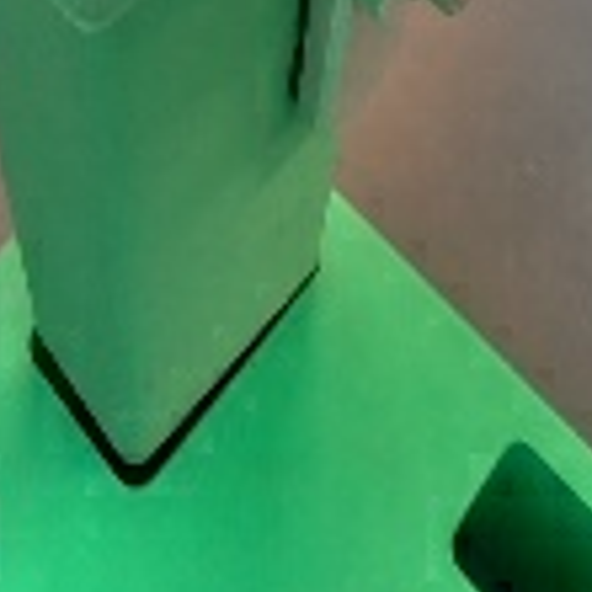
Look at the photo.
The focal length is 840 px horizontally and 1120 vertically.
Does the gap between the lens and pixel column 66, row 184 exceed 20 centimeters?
no

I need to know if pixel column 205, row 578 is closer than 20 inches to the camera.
yes

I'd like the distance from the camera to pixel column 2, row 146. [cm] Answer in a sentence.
In this image, the depth of pixel column 2, row 146 is roughly 13.5 centimeters.

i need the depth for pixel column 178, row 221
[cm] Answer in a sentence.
From where the picture was taken, pixel column 178, row 221 is about 13.1 centimeters away.

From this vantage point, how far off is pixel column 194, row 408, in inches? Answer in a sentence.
In camera coordinates, pixel column 194, row 408 has a depth of 7.3 inches.

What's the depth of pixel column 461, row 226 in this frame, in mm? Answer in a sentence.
Pixel column 461, row 226 appears at a camera distance of 269 millimeters.

